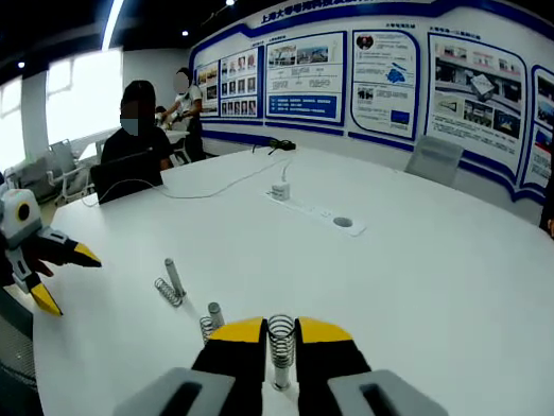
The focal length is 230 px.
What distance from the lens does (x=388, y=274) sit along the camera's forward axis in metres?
0.30

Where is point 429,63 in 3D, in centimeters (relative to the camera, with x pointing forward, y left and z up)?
(126.5, -127.7, 124.4)

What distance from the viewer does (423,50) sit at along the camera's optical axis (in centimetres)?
124.1

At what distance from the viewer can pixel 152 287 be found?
268 mm

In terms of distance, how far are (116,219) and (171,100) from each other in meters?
4.62

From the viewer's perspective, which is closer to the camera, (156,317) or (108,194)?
(156,317)

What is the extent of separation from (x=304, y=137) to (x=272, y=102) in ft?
2.27

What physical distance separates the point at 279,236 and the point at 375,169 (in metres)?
0.62

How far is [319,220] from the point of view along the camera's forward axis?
0.45m

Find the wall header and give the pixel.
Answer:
(341, 0)

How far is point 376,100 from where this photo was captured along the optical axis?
70.45 inches

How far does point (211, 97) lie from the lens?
12.129 ft

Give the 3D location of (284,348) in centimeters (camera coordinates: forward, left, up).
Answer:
(11.8, -0.4, -8.6)

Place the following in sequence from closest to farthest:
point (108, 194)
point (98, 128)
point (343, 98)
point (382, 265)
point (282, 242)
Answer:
point (382, 265) → point (282, 242) → point (108, 194) → point (343, 98) → point (98, 128)

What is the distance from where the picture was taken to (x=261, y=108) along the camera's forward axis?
9.595 feet

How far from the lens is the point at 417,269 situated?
0.994 feet

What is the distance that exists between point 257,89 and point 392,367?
10.711 ft

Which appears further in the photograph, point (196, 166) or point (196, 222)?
point (196, 166)
